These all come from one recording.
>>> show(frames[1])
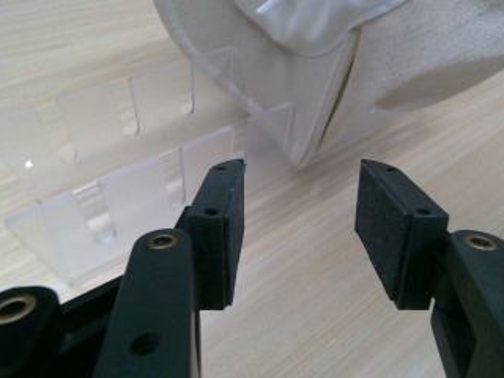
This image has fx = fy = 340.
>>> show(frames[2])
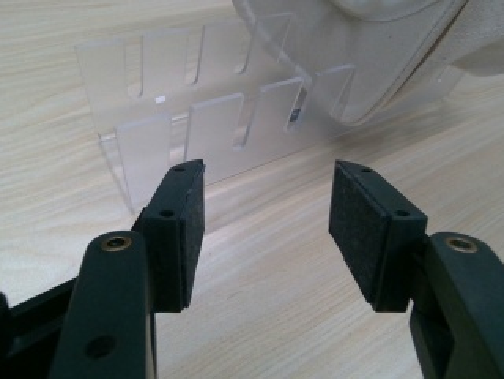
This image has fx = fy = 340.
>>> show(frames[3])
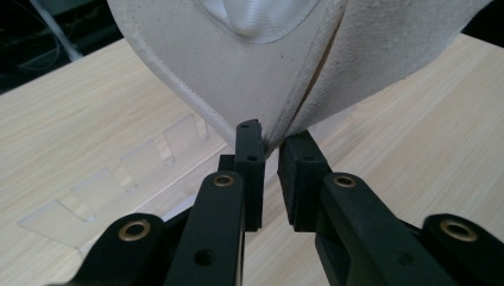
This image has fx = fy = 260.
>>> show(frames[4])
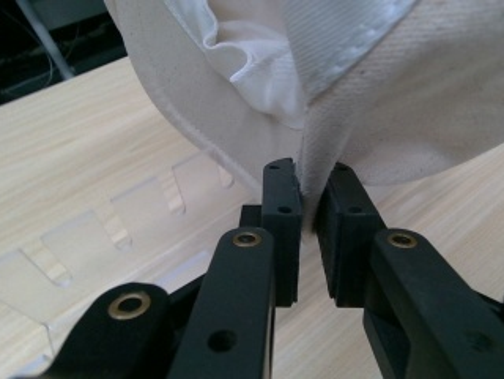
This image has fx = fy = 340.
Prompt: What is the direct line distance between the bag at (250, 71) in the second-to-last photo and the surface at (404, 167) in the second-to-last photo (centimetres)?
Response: approximately 19.8 centimeters

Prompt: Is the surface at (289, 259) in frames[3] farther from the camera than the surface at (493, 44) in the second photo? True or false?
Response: true

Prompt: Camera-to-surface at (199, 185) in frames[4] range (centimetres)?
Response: approximately 22.7 centimeters

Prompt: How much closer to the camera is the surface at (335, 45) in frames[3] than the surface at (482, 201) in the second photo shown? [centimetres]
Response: 17.4 centimeters

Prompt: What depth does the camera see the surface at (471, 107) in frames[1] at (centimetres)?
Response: approximately 29.8 centimeters

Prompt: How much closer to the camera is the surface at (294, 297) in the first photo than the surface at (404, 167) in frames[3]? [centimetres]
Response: 5.8 centimeters

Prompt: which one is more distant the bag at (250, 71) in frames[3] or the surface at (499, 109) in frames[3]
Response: the surface at (499, 109) in frames[3]

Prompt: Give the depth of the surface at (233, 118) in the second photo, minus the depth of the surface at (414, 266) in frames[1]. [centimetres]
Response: 9.9 centimeters

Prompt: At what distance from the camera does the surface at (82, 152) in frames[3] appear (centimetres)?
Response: approximately 28.4 centimeters

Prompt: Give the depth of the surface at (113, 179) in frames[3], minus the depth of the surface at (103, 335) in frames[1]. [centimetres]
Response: 13.4 centimeters

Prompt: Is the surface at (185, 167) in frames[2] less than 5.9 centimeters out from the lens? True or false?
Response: false

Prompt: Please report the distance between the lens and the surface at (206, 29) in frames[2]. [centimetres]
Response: approximately 20.5 centimeters

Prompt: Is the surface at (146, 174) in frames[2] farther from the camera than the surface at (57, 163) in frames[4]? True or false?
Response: false

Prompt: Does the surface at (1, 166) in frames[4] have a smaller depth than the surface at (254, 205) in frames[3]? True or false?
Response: false

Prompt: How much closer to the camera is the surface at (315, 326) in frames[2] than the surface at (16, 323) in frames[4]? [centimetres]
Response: 5.4 centimeters

